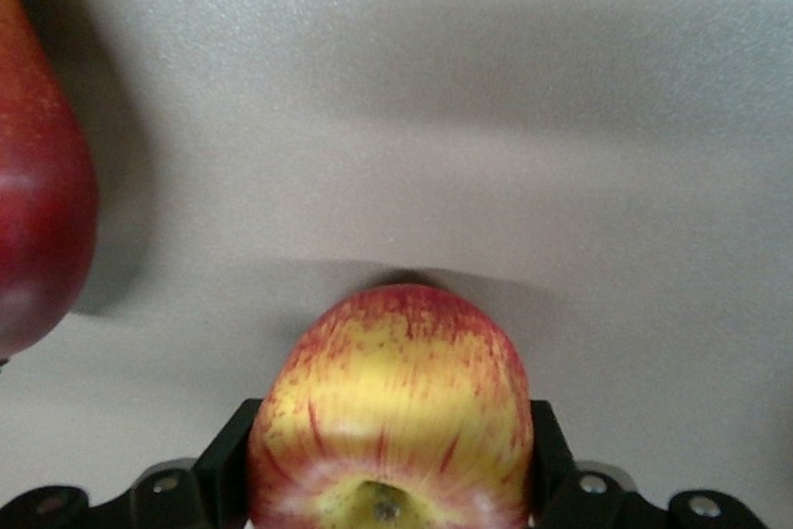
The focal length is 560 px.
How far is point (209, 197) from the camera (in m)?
0.163
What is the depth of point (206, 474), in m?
0.118
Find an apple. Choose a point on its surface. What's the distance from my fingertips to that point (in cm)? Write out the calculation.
Where the fingertips would meet: at (395, 441), depth ≈ 16.4 cm
Apple: at (389, 455), depth ≈ 11.3 cm
Ahead = object depth - fingertip depth = 11.3 - 16.4 = -5.1 cm
Right of the fingertips ≈ 0.2 cm
Down from the fingertips ≈ -1.7 cm
Distance = √(ahead² + right² + down²) = √((-5.1)² + 0.2² + (-1.7)²) = 5.4 cm
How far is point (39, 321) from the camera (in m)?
0.138
